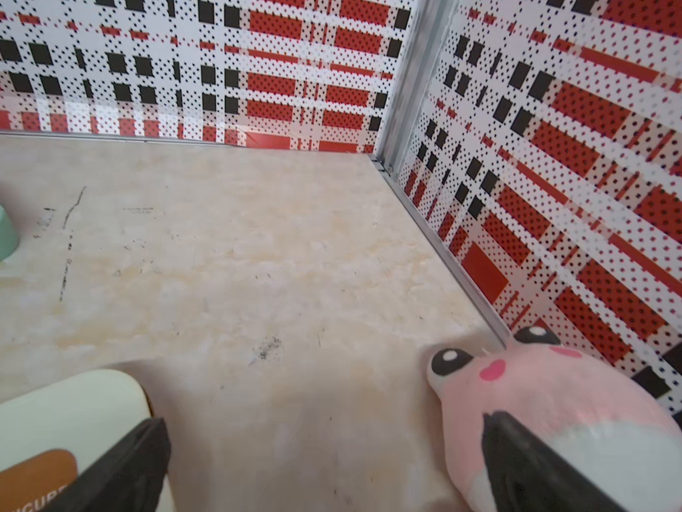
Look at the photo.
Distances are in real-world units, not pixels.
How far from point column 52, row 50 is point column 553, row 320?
61.3 centimeters
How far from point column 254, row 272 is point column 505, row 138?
29.2 centimeters
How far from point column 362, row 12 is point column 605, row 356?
45.9 centimeters
